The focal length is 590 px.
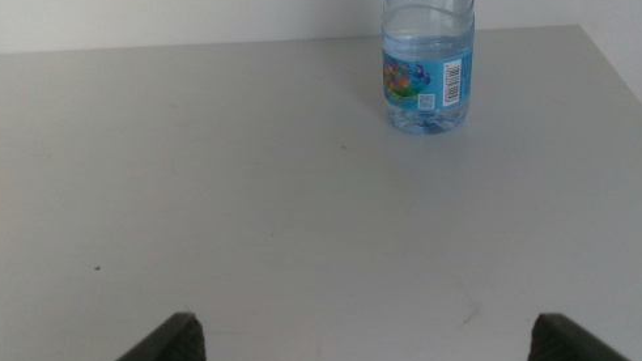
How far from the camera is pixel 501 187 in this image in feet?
1.305

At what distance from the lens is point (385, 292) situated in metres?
0.328

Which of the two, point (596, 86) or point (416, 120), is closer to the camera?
point (416, 120)

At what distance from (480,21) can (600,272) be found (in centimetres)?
35.3

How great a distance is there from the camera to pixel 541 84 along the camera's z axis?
0.511m

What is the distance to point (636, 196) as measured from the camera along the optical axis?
1.242ft

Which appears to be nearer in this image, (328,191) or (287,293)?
(287,293)

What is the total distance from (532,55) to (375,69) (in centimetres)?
14.9

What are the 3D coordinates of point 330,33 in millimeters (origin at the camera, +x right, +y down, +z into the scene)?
(10, -154, 625)

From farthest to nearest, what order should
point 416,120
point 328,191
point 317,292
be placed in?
point 416,120
point 328,191
point 317,292

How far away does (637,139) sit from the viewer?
43.1cm

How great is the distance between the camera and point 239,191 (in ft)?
1.359

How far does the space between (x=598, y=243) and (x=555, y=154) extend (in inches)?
3.78

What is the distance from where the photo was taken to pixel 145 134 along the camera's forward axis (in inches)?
19.17

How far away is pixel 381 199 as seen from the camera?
1.303 feet

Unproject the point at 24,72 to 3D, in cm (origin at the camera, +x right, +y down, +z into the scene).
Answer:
(-29.1, -10.6, 59.5)

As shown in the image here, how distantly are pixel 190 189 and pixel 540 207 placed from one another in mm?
238
